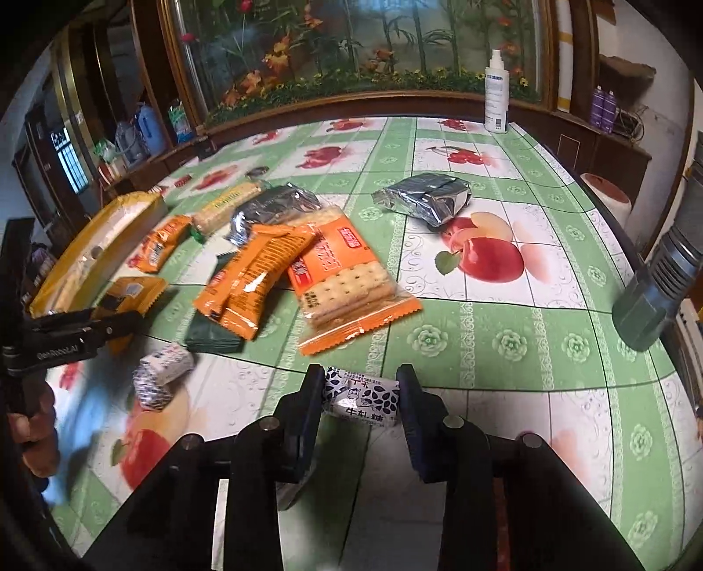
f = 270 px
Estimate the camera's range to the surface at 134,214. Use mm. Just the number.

369

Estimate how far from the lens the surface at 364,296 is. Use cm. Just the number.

15.1

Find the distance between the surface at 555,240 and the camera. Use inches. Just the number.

7.3

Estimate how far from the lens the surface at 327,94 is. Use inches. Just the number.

38.4

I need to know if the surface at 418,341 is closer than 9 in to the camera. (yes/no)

yes

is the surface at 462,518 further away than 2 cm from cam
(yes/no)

yes

